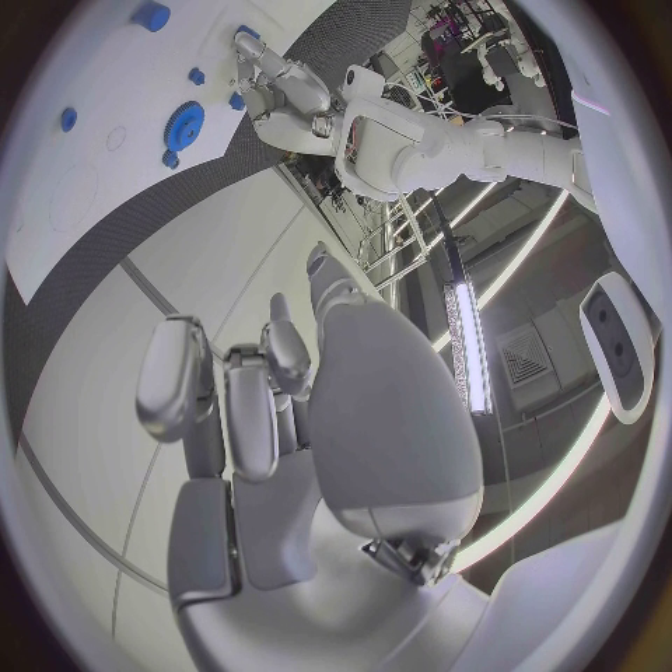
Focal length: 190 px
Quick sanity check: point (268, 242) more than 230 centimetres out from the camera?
No.
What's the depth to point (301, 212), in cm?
128.3 centimetres.
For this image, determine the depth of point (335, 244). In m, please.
1.237 metres.
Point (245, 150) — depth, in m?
0.367 metres.
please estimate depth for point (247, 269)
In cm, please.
114.3 centimetres.
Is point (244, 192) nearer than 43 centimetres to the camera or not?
No.
